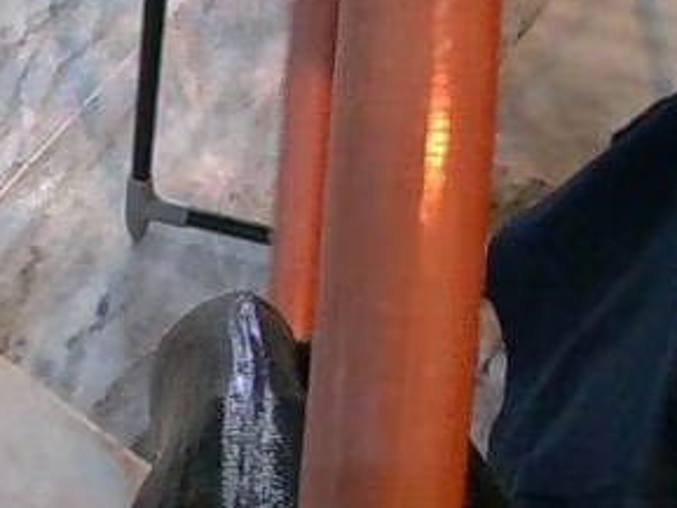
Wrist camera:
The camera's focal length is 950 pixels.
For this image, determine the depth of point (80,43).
About 0.928 m
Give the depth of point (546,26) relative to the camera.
About 1.009 m
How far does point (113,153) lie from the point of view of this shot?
About 0.879 m
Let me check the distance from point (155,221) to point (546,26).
About 0.456 m
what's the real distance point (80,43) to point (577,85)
About 0.490 m
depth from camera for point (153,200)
About 0.808 m
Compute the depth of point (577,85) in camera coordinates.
About 0.982 m
